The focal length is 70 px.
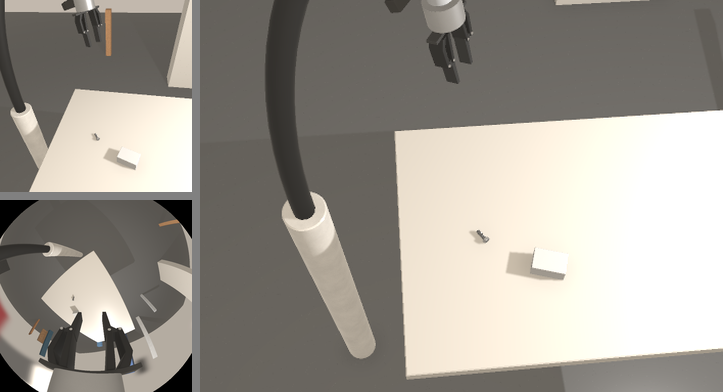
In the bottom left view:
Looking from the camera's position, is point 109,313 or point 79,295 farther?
point 109,313

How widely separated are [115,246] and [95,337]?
1.48 meters

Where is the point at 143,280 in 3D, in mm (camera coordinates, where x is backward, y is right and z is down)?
(-1330, 1108, -356)

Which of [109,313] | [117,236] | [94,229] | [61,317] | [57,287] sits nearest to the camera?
[57,287]

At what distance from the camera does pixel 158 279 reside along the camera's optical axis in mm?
1283

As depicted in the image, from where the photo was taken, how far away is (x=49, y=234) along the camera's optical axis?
31.10 inches

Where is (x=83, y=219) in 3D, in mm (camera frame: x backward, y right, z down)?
(-705, -225, -1412)

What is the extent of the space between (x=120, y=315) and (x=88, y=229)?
1.42 metres

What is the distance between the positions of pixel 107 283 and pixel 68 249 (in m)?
0.44

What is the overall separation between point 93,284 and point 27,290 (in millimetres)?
2368

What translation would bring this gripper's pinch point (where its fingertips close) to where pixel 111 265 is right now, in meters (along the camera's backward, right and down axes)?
(-1.056, 0.288, -0.619)

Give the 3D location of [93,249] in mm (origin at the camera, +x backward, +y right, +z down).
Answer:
(-1043, -40, -834)

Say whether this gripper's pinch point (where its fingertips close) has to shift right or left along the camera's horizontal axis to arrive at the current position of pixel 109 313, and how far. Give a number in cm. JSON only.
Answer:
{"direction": "right", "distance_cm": 11.3}

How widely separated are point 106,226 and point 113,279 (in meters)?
1.08

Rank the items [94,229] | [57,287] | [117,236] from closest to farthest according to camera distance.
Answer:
[57,287]
[94,229]
[117,236]

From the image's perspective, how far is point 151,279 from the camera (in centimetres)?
130.3

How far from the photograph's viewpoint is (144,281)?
4.401 ft

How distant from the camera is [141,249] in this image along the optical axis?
979 millimetres

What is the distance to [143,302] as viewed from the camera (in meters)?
1.65

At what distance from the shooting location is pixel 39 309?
5.843 feet

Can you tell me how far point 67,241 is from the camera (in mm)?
936

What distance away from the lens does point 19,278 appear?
3.884 feet

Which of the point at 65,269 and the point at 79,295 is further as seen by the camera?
the point at 65,269

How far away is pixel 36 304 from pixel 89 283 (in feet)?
7.59

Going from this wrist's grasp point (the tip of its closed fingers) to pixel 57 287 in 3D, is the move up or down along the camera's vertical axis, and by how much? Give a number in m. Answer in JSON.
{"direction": "up", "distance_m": 0.099}

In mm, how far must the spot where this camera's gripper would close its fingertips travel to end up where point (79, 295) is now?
320

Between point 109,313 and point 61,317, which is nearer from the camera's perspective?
point 109,313
